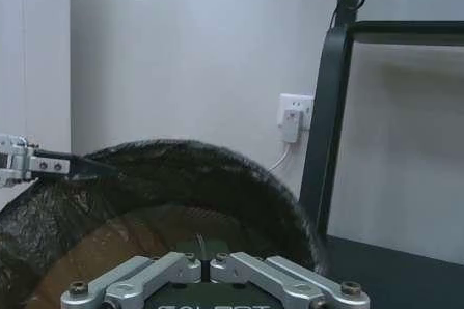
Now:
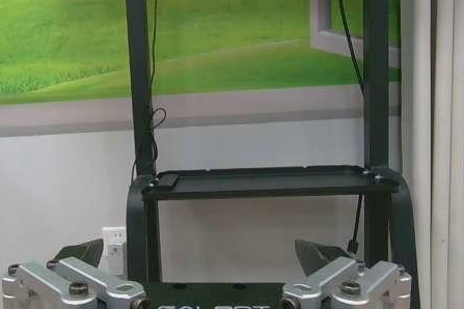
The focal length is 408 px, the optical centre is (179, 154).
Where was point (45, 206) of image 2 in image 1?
[226, 66]
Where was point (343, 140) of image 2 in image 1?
out of view
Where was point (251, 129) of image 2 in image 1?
out of view
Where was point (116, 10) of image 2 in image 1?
out of view
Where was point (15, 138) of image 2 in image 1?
out of view
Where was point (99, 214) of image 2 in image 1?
[279, 79]
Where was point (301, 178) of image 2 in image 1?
out of view
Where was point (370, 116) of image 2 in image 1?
out of view
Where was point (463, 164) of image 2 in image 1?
out of view
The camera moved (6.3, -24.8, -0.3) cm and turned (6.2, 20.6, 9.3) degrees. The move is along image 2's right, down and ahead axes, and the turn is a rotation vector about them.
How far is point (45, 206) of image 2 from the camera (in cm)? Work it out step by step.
In image 1: (226, 66)
Lens distortion: small
With the camera's turn undone = (226, 66) rotated by (-6.2, -20.6, -9.3) degrees = (66, 115)
Disparity in y = 115 - 206 = -91 px
Pixels from centre = 115 - 154 = -39 px
Depth = (focal length * move down - pixels from centre * move ahead) / disparity = (408 * (-24.8) - (-39) * (-0.3)) / (-91) = (-10118.4 - 11.7) / (-91) = -10130.1 / (-91) = 111.3 cm
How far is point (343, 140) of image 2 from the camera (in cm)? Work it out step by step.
In image 1: out of view, so can't triangulate
Depth by eye: about 103.8 cm
